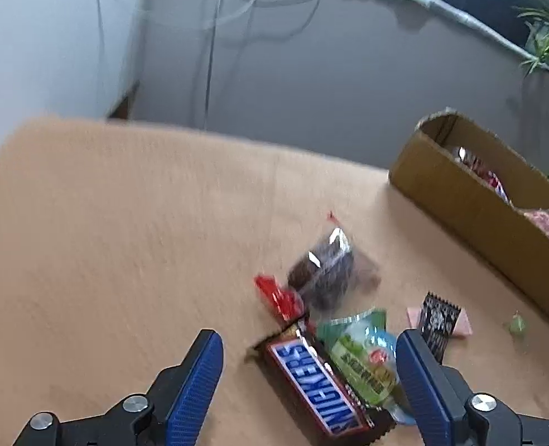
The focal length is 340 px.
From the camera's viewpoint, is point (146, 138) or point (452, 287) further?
point (146, 138)

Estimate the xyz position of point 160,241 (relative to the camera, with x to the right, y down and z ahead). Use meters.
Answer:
(-0.071, 0.011, 0.206)

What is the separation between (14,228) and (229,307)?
0.156 meters

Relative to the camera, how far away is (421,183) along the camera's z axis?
0.947 feet

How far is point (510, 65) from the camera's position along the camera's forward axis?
57.7cm

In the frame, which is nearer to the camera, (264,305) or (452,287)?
(264,305)

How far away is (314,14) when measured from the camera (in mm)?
557

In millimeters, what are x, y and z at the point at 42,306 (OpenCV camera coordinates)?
(-129, 42, 153)

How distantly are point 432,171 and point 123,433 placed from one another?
0.289 m

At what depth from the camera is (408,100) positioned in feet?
2.200

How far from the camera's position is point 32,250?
0.572 feet

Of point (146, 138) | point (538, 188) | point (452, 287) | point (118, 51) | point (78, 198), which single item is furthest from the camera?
point (118, 51)

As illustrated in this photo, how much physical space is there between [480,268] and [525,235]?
2.06 inches

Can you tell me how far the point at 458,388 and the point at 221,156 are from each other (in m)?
0.246

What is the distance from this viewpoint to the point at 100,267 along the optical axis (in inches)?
7.12

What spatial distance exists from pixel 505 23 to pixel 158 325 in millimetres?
883

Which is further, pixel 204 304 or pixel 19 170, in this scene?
pixel 19 170

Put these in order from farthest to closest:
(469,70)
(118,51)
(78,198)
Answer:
(469,70)
(118,51)
(78,198)

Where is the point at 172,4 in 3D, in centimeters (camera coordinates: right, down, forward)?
(-20.3, -41.6, 53.8)

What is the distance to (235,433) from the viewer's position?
136 mm

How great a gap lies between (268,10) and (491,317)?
606 millimetres

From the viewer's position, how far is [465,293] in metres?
0.237

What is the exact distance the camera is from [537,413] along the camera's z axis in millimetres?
166
